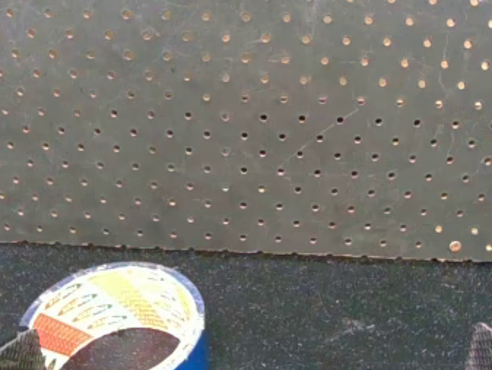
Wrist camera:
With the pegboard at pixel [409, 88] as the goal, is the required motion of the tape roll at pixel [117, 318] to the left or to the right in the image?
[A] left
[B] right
B
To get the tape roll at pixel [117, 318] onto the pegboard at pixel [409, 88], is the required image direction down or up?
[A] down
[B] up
B
